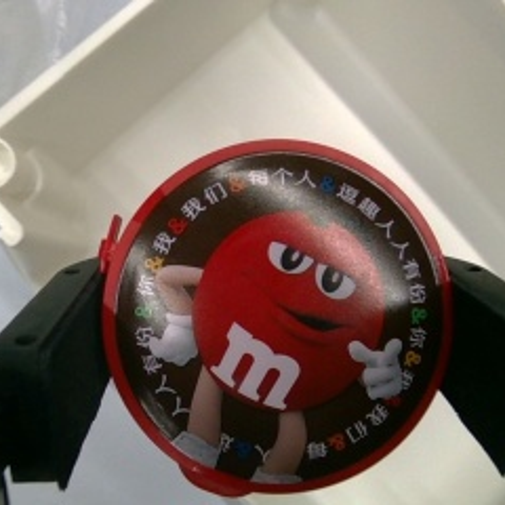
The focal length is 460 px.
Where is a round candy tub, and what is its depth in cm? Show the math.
Pixel: (274, 333)
Edges: (104, 318), (451, 318)
Apparent span = 451 − 104 = 347 px
Real span ≈ 6.3 cm
Distance from the camera = focal length × real span / apparent span = 460 × 6.3 / 347 = 8.4 cm
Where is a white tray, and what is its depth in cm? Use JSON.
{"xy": [371, 116], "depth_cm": 24.8}
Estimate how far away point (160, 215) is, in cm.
8.1
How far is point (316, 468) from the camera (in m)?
0.082
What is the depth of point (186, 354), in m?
0.081
